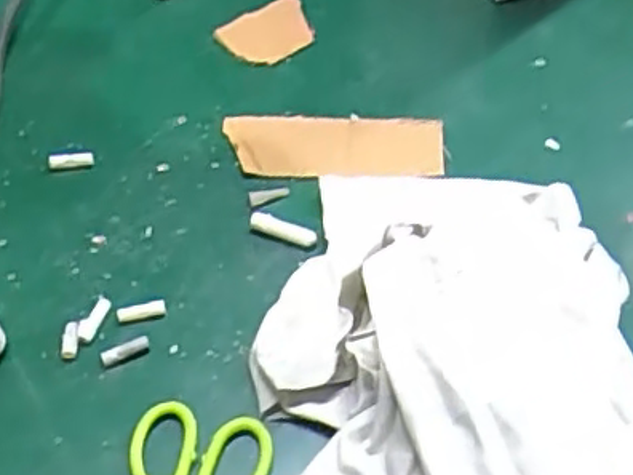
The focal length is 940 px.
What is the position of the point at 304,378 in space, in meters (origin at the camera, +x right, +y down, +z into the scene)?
(-0.005, 0.060, 0.400)

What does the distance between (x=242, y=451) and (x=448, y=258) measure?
122 millimetres

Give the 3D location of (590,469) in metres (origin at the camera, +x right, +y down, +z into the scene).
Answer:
(0.100, 0.084, 0.342)

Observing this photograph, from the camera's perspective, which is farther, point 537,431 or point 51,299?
point 51,299

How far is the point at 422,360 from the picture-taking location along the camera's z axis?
36.5 centimetres

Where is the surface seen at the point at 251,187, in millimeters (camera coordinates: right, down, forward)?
(-34, -26, 488)

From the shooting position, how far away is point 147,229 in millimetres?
470

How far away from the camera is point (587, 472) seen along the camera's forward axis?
13.45 inches

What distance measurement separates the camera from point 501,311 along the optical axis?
0.369 metres

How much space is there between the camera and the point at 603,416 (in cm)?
34.9

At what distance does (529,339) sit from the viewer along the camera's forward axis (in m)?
0.362

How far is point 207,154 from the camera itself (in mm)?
502

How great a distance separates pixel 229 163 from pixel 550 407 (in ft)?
0.728

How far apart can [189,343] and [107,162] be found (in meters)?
0.121

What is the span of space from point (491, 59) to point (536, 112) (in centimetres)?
4.5

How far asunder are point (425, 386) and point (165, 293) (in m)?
0.147

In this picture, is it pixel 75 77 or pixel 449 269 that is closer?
pixel 449 269

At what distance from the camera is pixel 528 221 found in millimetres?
423

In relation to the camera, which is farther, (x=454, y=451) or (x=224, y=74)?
(x=224, y=74)

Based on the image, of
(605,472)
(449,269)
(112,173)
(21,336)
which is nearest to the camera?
(605,472)

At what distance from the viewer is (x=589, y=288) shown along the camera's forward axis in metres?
0.391

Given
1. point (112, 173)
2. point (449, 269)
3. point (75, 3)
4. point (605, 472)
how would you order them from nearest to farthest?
1. point (605, 472)
2. point (449, 269)
3. point (112, 173)
4. point (75, 3)

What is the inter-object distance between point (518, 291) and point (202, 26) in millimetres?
270
